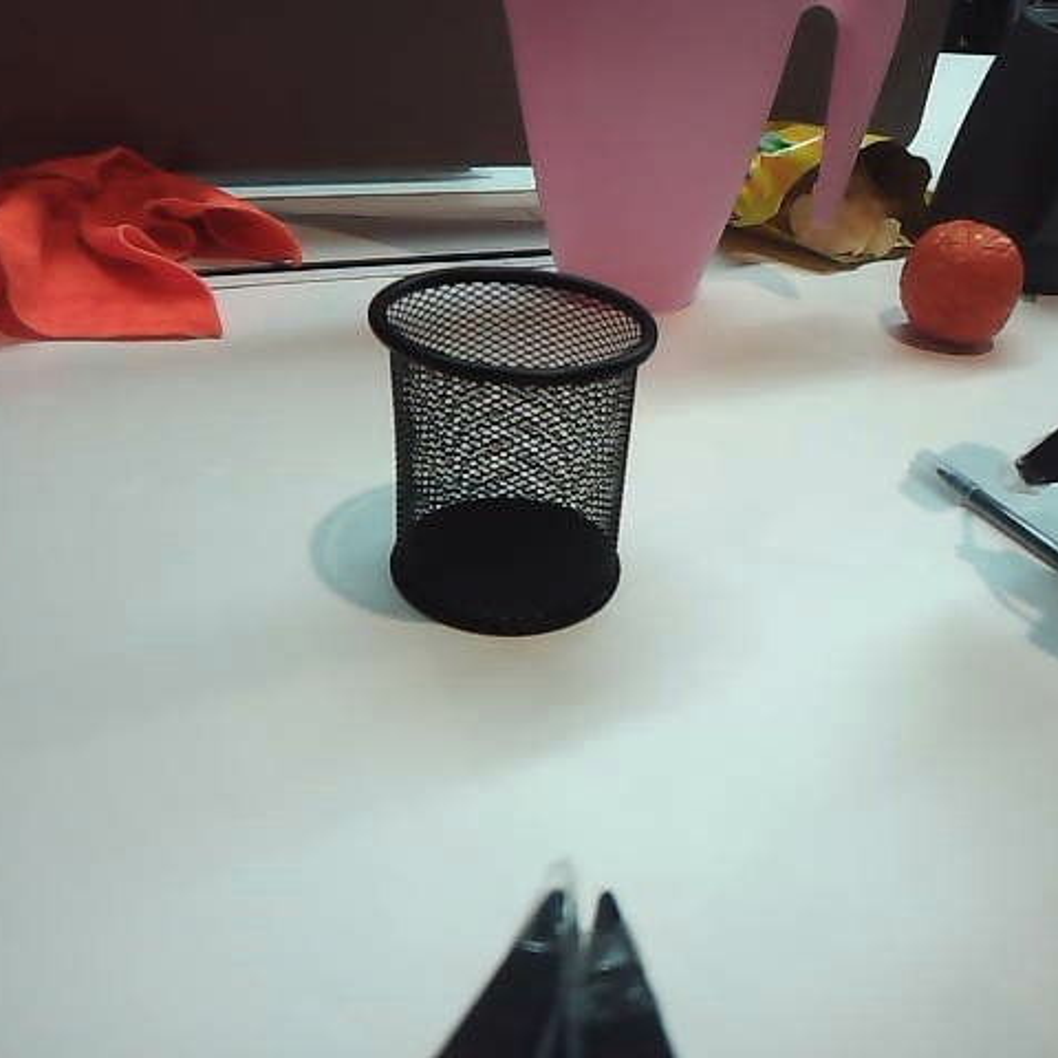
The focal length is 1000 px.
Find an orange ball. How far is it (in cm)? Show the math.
Pixel: (962, 278)
Edge pixels: (956, 352), (966, 220)
Size in the image = √((966 − 956)² + (352 − 220)²) = 132 px
True size ≈ 7.8 cm
Distance = focal length × true size / size in the image = 1000 × 7.8 / 132 = 59.1 cm
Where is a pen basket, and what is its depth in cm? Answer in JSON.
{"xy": [512, 452], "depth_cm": 30.6}
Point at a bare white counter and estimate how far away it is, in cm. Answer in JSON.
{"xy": [832, 838], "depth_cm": 28.3}
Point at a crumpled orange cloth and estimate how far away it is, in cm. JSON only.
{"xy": [89, 241], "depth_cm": 52.7}
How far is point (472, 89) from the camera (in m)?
0.69
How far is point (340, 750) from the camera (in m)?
0.29
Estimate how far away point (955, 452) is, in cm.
49.6
